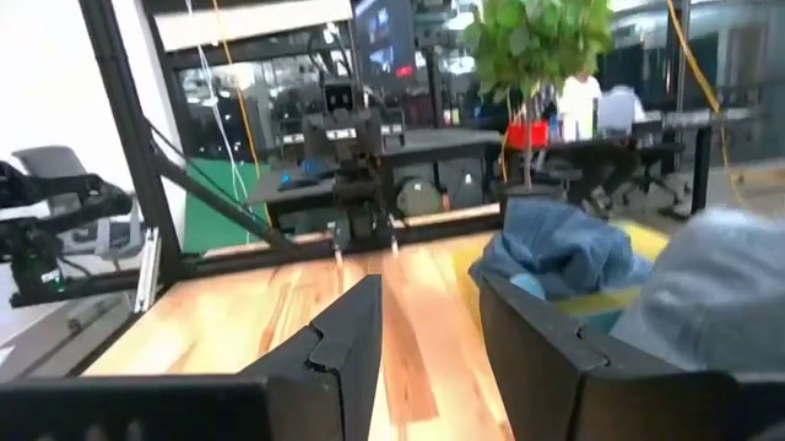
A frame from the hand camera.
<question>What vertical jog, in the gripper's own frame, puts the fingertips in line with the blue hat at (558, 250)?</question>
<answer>It's 10.2 centimetres down in the gripper's frame.</answer>
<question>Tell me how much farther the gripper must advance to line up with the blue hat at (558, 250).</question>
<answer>24.4 centimetres in the pointing direction.</answer>
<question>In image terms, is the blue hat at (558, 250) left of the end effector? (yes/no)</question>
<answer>no</answer>
